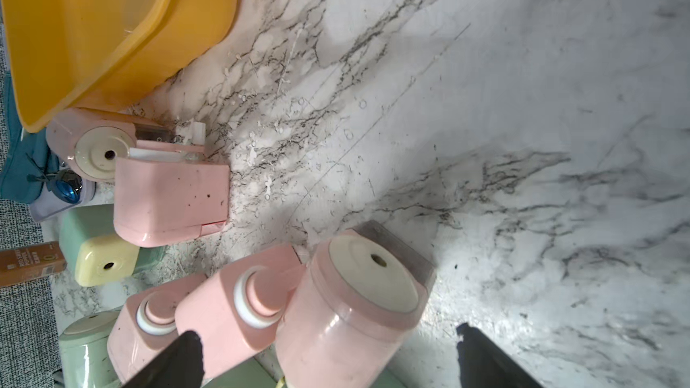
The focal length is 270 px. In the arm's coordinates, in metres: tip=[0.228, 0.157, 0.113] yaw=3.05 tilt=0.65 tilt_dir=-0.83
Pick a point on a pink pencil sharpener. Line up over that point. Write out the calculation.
Pink pencil sharpener: at (144, 331)
Going straight down, the gripper lands at: (355, 322)
Error right in the image ≈ -0.192 m
Error up in the image ≈ -0.060 m
Image right, in the arm's axes = (cos(yaw), sin(yaw)) = (cos(3.05), sin(3.05)) = (-0.996, 0.091)
Image up, in the arm's axes = (-sin(yaw), cos(yaw)) = (-0.091, -0.996)
Move = error right × image right + error up × image up = -0.192 × (-0.996, 0.091) + (-0.060) × (-0.091, -0.996) = (0.197, 0.042) m
Goal = tip + move = (0.228, 0.157) + (0.197, 0.042) = (0.425, 0.199) m
Distance to move = √(0.197² + 0.042²) = 0.201 m
Lined up to begin with (within 0.02 m)? 0.201 ≥ 0.02, so no
